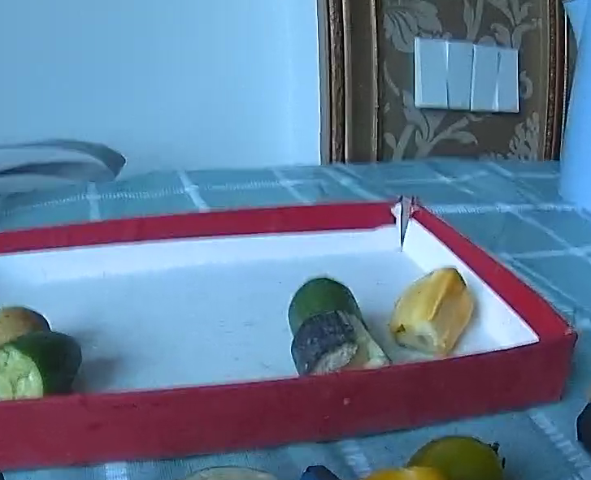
Given point 388,216 and point 180,404, return the one closer to the camera.
A. point 388,216 B. point 180,404
Answer:
B
Estimate the distance between the camera and point 356,393.
A. 361 millimetres B. 215 millimetres C. 129 millimetres
Answer:
B
Point 17,133 vs point 222,373, which is nearer the lens?
A. point 222,373 B. point 17,133
Answer:
A
How much further from the camera does point 527,426 appear to be than point 421,462?
A. 35 millimetres B. 120 millimetres C. 65 millimetres D. 19 millimetres
Answer:
C
